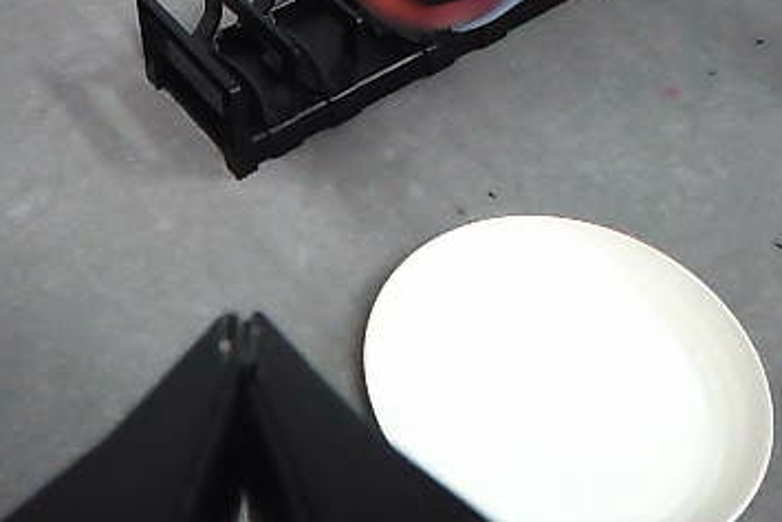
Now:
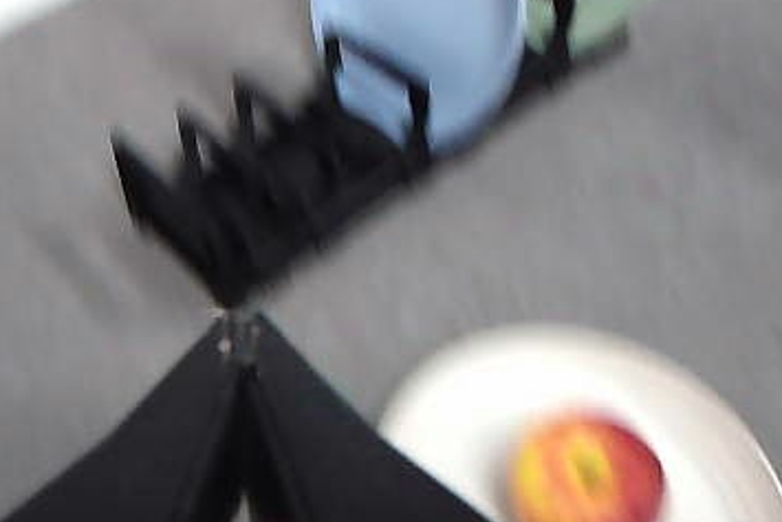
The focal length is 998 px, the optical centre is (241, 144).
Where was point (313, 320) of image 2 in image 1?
[323, 189]
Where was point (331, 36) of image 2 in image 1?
out of view
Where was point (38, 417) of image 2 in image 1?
[43, 251]
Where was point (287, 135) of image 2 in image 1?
[312, 13]
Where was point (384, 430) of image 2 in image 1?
[383, 294]
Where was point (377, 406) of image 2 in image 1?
[378, 279]
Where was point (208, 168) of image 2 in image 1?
[230, 38]
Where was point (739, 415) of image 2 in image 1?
[731, 312]
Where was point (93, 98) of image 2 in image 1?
out of view
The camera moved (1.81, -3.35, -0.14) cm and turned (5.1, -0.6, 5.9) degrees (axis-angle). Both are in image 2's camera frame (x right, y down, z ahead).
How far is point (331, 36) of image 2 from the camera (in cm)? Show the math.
Match in image 1: out of view, so can't triangulate
Estimated depth ≈ 73.9 cm
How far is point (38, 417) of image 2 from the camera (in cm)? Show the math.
Match in image 1: (43, 251)
Lens distortion: small
Corrected for the turn = (43, 251) rotated by (-5.1, 0.6, -5.9) degrees = (68, 361)
Shift in y = 361 - 417 = -56 px
Pixels from centre = 361 - 144 = 217 px
Depth = (focal length × move down - pixels from centre × move ahead) / shift = (998 × (-3.35) - 217 × (-0.14)) / (-56) = (-3343.3 - (-30.38)) / (-56) = -3312.92 / (-56) = 59.2 cm
